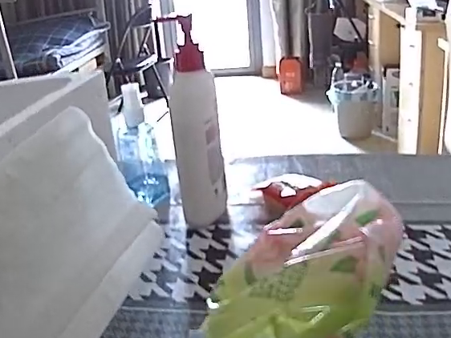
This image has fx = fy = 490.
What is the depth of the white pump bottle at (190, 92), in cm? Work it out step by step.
True size ≈ 19.4 cm
Opposite edges: (182, 17), (206, 226)
Size in the image = √((206 − 182)² + (226 − 17)²) = 210 px
Depth = focal length × true size ÷ size in the image = 490 × 19.4 ÷ 210 = 45.3 cm
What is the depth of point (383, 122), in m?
2.615
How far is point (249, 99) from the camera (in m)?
3.399
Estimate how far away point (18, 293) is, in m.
0.174
